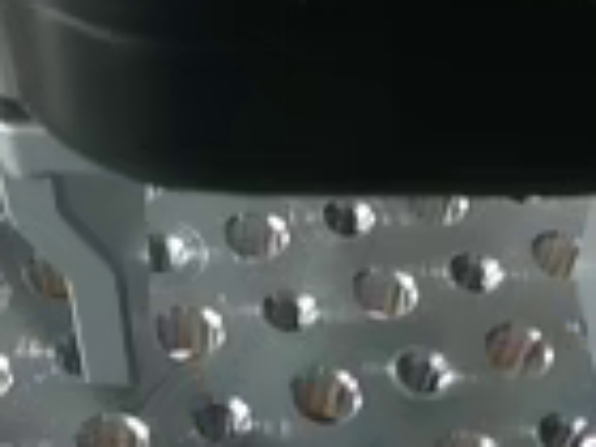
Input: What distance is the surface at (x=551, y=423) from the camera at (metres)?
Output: 0.170 m.
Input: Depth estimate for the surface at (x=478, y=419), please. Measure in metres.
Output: 0.167 m.
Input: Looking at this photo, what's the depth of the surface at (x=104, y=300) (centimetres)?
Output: 14.7 cm.
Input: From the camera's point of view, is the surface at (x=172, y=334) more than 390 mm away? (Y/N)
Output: N.
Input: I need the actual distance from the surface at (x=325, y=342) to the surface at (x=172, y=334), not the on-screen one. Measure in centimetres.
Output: 2.1 cm.
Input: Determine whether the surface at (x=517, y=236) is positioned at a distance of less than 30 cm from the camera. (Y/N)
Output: Y.
